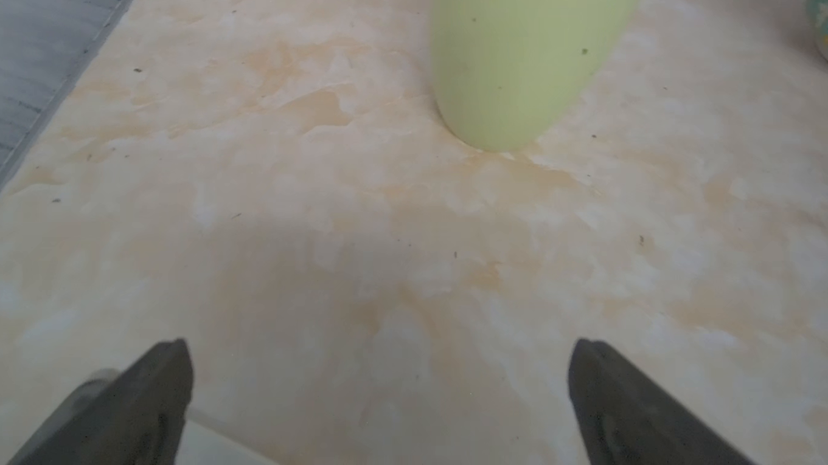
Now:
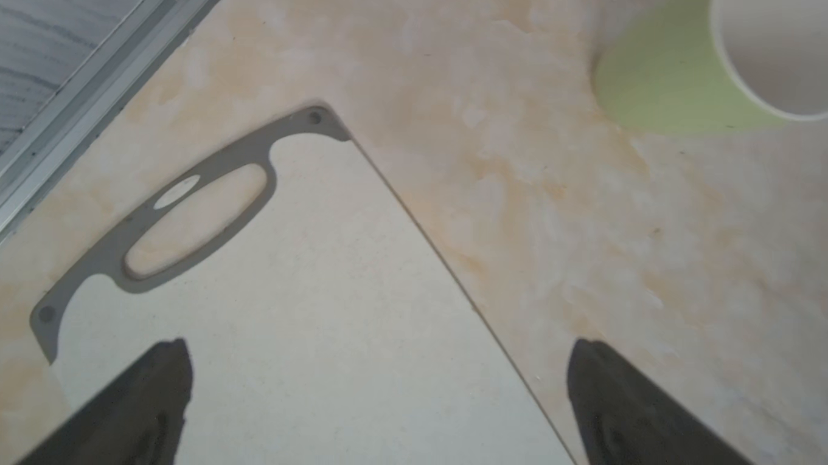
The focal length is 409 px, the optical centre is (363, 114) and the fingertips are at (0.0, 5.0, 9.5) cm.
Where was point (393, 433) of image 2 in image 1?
out of view
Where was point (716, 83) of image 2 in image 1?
[519, 6]
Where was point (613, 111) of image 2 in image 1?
[488, 140]
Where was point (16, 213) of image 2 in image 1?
out of view
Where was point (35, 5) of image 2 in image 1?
out of view
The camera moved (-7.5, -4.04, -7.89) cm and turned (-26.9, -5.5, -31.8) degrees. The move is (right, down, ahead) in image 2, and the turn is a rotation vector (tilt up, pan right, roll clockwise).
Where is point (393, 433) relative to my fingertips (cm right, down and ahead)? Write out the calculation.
Match in image 1: out of view, so can't triangulate
Depth ≈ 23.5 cm
Right of the camera ≈ 1.7 cm
Down from the camera ≈ 17.1 cm
From the fingertips = (right, down, depth) - fingertips = (1.7, 17.1, 23.5) - (0.0, 5.0, 9.5) = (1.7, 12.1, 14.0) cm
Between the fingers? no
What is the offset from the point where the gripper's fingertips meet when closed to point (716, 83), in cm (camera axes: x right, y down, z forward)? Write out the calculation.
Match in image 1: (519, 6)
Lens distortion: small
Without the rotation = (519, 6) rotated by (26.9, 5.5, 31.8) degrees = (709, -94)
Parallax in y = -94 - 83 = -177 px
Pixels from centre = -94 - 114 = -208 px
Depth = (focal length × move down - pixels from centre × move ahead) / parallax = (409 × (-4.04) - (-208) × (-7.89)) / (-177) = (-1652.36 - 1641.12) / (-177) = -3293.48 / (-177) = 18.6 cm
Right of the camera = (x - centre x) × depth / focal length = (716 - 363) × 18.6 / 409 = 16.1 cm
Down from the camera = (y - centre y) × depth / focal length = (83 - 114) × 18.6 / 409 = -1.4 cm
From the fingertips = (right, down, depth) - fingertips = (16.1, -1.4, 18.6) - (0.0, 5.0, 9.5) = (16.1, -6.4, 9.1) cm
Between the fingers? no
